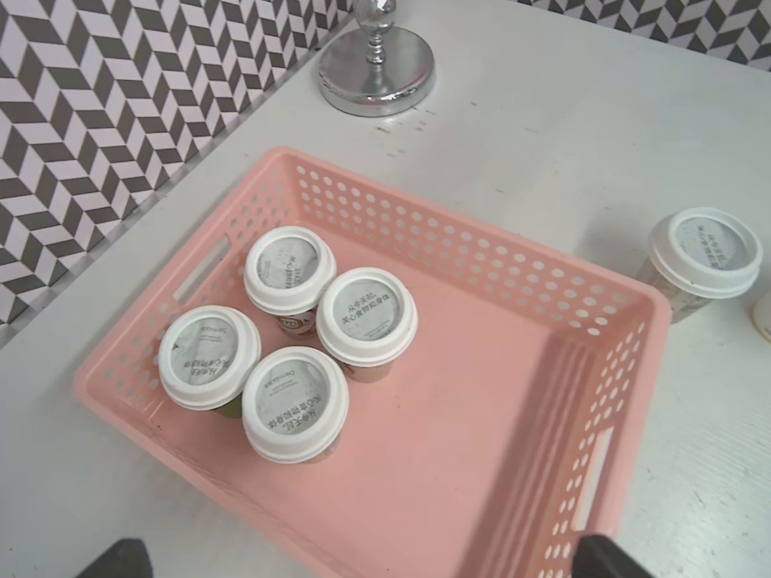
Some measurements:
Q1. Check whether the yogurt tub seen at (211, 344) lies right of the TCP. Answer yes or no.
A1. no

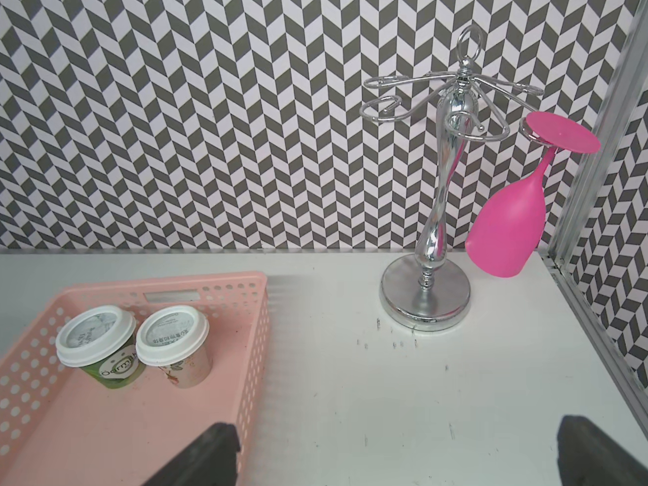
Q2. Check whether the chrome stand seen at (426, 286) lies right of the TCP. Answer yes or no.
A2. yes

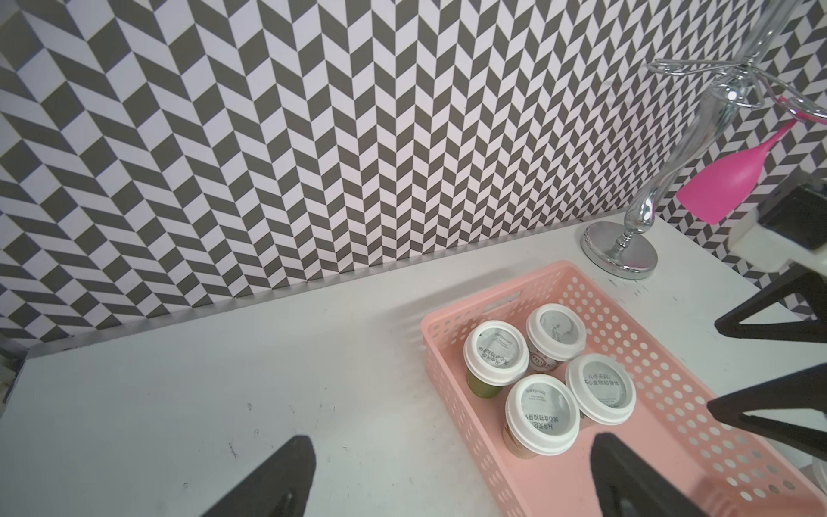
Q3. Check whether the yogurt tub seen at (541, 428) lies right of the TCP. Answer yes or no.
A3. yes

